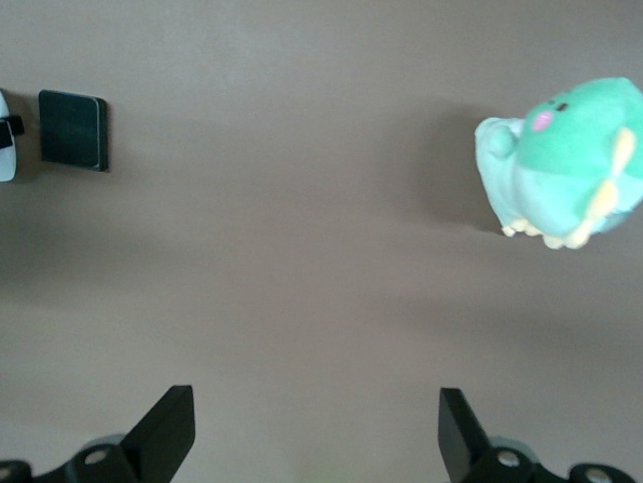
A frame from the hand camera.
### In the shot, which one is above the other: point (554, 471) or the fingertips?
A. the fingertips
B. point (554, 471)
A.

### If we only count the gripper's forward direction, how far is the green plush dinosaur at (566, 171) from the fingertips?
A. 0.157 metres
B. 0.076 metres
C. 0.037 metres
A.

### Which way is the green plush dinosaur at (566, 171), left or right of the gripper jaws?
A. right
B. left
A.

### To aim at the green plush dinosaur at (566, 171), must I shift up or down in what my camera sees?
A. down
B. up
B.

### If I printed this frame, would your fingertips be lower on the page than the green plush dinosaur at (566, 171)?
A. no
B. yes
B.

